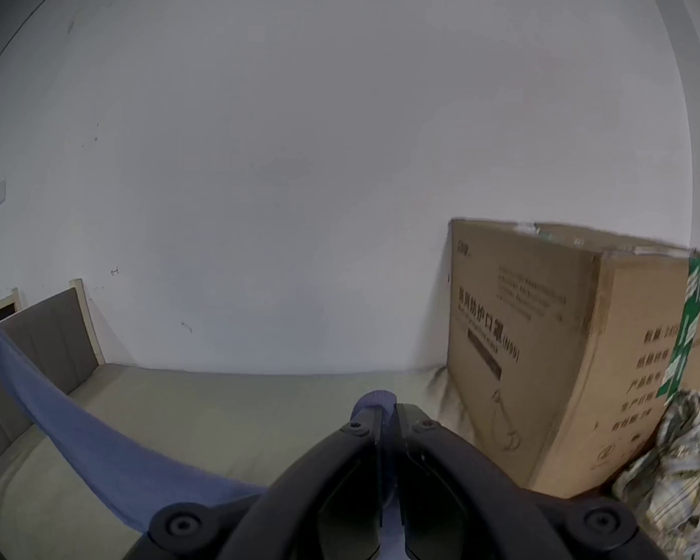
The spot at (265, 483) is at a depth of 49.6 cm.
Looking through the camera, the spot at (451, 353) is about 86.2 cm away.
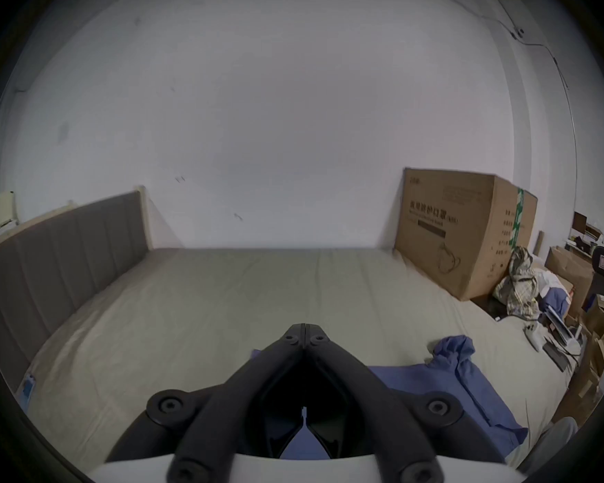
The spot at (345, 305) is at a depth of 59.4 cm.
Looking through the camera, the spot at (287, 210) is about 101.0 cm away.
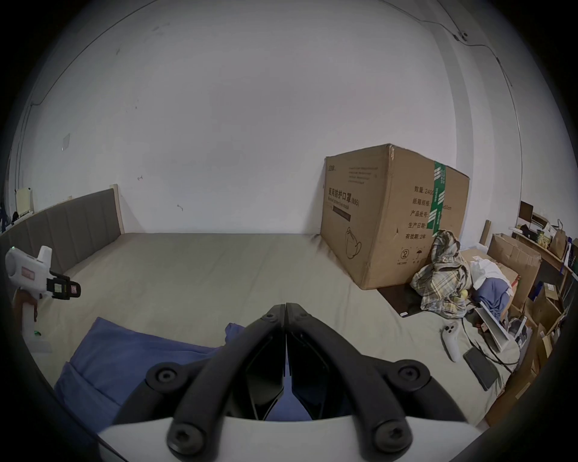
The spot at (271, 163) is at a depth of 94.5 cm.
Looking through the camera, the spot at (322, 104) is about 84.5 cm away.
